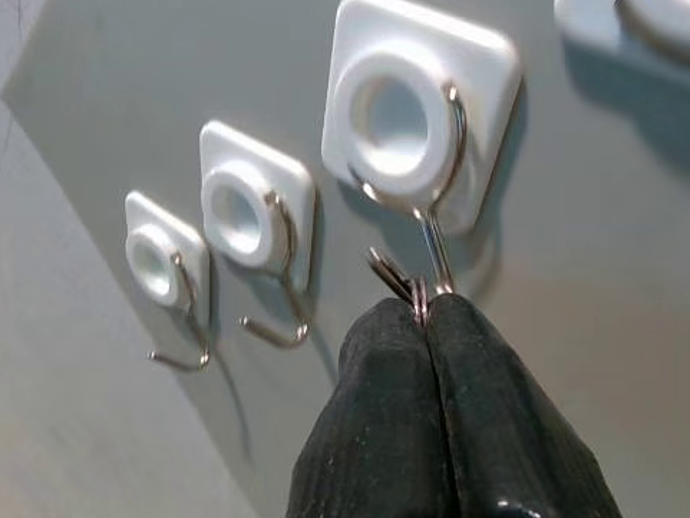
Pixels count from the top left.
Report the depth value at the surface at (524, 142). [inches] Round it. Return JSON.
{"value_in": 4}
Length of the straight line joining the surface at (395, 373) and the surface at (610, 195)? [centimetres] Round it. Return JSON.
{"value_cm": 6}
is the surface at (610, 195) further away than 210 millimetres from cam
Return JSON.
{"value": false}
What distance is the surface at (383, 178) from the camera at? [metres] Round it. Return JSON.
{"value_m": 0.13}
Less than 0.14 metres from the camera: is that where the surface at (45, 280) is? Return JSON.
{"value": false}
